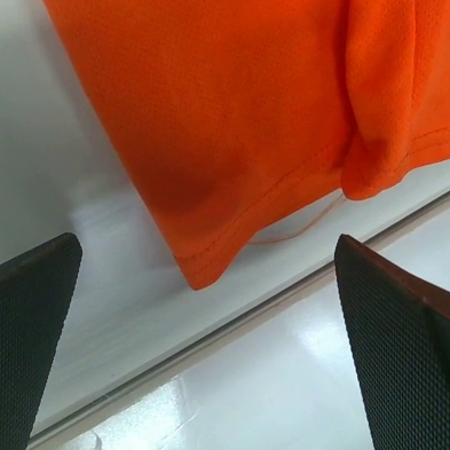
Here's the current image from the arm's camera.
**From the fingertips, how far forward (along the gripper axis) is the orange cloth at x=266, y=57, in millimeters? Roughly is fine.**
roughly 42 mm

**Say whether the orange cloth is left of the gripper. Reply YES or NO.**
NO

